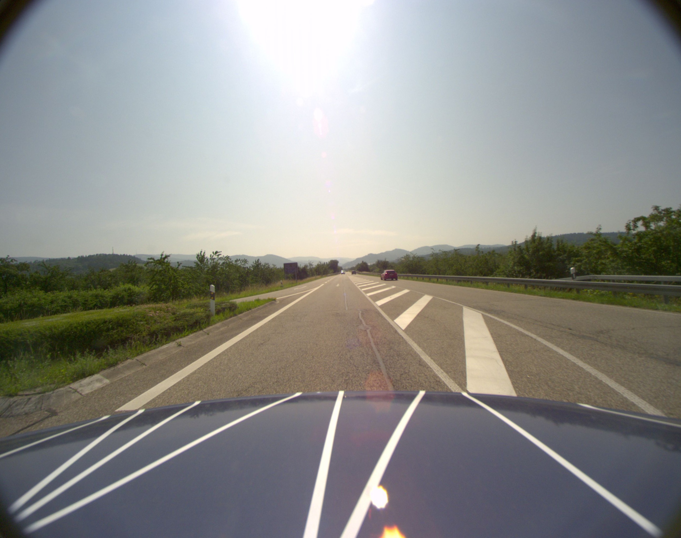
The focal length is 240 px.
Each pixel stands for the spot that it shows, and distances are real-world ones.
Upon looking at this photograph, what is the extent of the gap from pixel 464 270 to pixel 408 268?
76.9 feet

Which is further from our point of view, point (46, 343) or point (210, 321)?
point (210, 321)

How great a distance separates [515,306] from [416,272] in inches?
1763

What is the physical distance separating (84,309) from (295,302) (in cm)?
1922

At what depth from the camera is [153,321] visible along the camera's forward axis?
19.6ft

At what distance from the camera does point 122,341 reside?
15.8ft

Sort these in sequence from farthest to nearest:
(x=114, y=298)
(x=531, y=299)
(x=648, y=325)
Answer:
(x=114, y=298) > (x=531, y=299) > (x=648, y=325)

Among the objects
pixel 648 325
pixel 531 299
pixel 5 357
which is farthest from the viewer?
pixel 531 299

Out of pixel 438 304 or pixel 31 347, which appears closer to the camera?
pixel 31 347

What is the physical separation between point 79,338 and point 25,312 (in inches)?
761

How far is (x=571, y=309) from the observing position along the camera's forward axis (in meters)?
8.88

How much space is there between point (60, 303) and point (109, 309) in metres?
4.79

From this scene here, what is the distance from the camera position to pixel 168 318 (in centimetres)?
675

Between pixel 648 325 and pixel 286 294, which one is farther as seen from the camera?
pixel 286 294

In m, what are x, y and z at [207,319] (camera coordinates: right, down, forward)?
(-3.84, 1.37, 6.87)

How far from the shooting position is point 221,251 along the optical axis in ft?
100

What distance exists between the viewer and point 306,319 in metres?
8.56

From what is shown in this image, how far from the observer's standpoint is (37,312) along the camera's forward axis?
16.0 meters

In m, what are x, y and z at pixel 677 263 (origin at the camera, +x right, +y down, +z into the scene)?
(15.21, -0.38, 10.83)

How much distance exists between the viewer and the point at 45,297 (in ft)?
56.2

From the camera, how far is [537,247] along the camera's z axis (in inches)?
701

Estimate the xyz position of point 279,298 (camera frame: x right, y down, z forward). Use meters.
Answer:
(-4.32, 1.86, 16.64)

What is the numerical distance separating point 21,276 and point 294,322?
44440 mm
